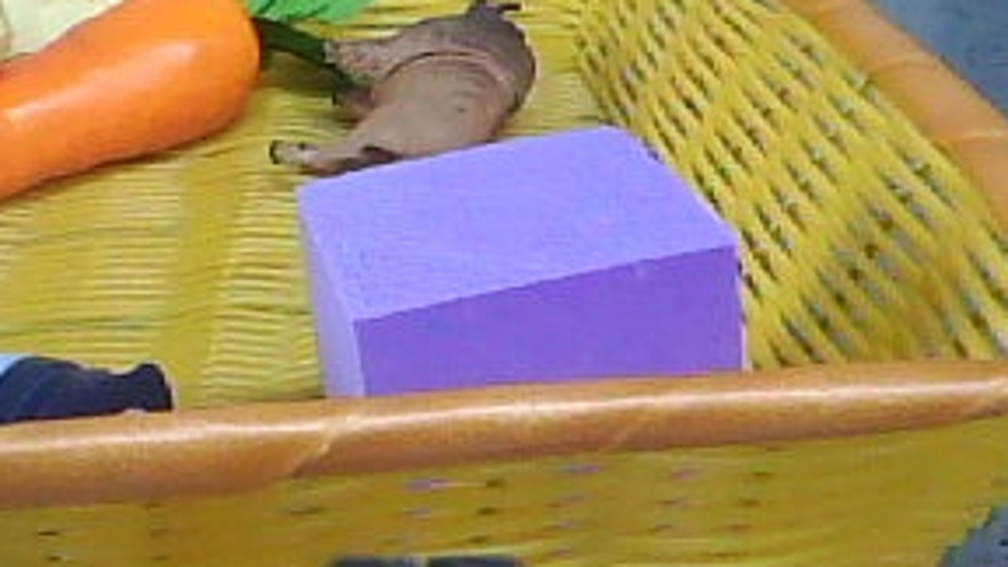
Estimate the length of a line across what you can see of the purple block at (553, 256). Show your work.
Physical size ~ 6.6 cm
Edge pixels: (310, 273), (736, 245)
Size in pixels = sqrt((736 - 310)**2 + (273 - 245)**2) = 427 px
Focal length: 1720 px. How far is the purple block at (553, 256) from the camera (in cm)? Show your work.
Depth = focal length * physical size / size in pixels = 1720 * 6.6 / 427 = 26.6 cm
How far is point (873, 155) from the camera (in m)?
0.323
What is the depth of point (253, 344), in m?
0.376
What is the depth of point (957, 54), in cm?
54.2
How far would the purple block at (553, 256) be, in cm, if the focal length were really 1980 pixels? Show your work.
Depth = focal length * physical size / size in pixels = 1980 * 6.6 / 427 = 30.6 cm
